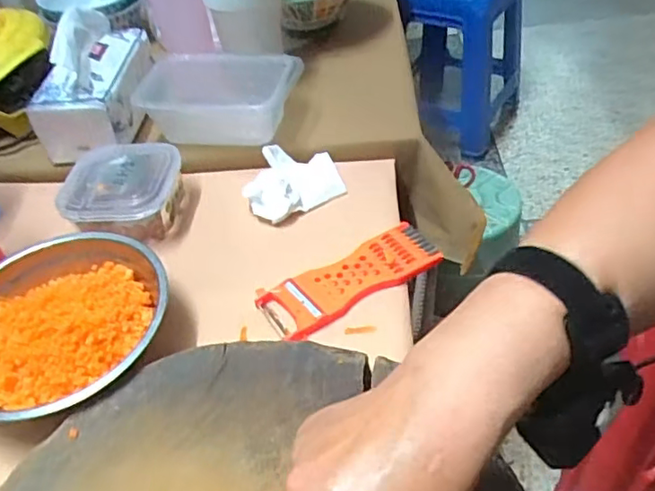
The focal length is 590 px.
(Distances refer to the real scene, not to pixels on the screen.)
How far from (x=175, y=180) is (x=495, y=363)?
44.5 centimetres

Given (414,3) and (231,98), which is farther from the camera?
(414,3)

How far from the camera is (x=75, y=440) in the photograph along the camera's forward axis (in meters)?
0.404

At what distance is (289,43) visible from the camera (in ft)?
2.826

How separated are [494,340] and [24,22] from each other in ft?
2.361

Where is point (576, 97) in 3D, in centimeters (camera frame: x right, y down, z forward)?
(90.0, -53.7, 216.1)

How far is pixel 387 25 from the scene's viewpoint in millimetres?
881

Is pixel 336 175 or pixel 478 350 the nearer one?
pixel 478 350

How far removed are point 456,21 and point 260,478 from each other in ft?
5.554

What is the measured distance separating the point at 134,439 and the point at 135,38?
50.6cm

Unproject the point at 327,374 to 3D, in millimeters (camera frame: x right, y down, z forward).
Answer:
(0, 93, 425)

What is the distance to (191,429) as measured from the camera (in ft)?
1.330

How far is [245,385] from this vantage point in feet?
1.391

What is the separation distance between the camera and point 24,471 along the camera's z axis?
1.300 ft

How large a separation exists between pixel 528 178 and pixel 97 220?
148.9 centimetres

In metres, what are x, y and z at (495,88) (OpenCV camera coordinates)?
(0.561, -0.525, 1.992)

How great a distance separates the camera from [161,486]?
1.246ft

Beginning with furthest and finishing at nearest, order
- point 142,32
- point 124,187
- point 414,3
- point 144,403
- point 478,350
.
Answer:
point 414,3
point 142,32
point 124,187
point 144,403
point 478,350

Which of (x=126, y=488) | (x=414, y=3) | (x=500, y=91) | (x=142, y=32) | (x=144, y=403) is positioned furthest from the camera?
(x=500, y=91)

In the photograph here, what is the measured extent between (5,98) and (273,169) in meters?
0.328

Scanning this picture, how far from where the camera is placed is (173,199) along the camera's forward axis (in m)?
0.607

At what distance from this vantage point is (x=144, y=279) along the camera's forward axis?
52.8 cm
